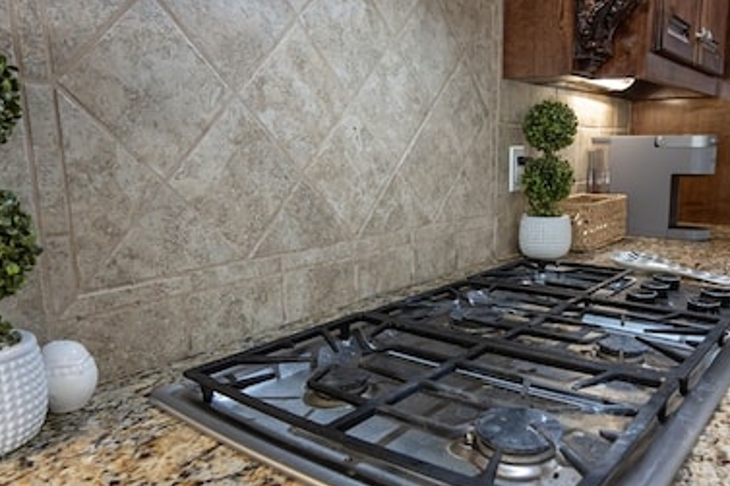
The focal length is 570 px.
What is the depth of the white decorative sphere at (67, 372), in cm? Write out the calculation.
Endpoints: (69, 339), (69, 413)
Physical size ≈ 8.0 cm
Size in pixels = 413 - 339 = 74 px
Depth = focal length · physical size / size in pixels = 570 · 8.0 / 74 = 61.6 cm
